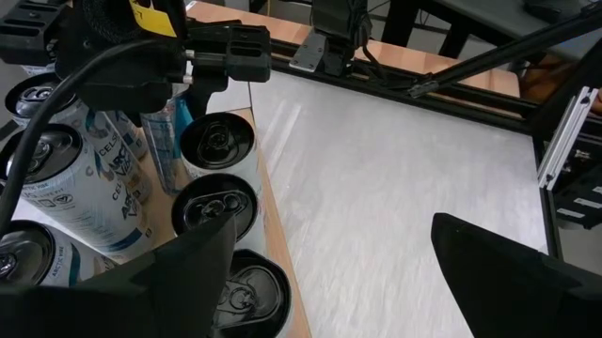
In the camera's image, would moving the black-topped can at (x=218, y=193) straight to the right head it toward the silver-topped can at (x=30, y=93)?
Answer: no
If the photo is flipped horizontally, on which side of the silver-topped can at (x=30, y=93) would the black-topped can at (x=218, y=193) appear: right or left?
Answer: left
